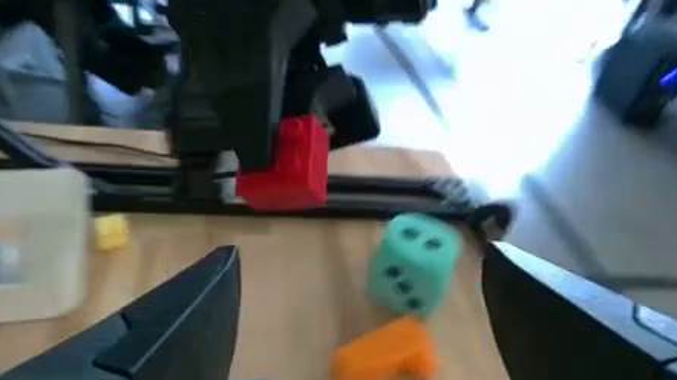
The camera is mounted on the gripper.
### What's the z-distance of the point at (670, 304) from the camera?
1.92 metres.

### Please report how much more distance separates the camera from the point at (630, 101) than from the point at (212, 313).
3.09 metres.

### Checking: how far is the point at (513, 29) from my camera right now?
4.20 metres.

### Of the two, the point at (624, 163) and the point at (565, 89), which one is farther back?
The point at (565, 89).

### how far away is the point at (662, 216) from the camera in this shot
2.43 metres.

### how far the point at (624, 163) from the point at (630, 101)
0.61 metres.

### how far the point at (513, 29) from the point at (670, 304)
2.89 metres.

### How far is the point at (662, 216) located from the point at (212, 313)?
2.83 metres.

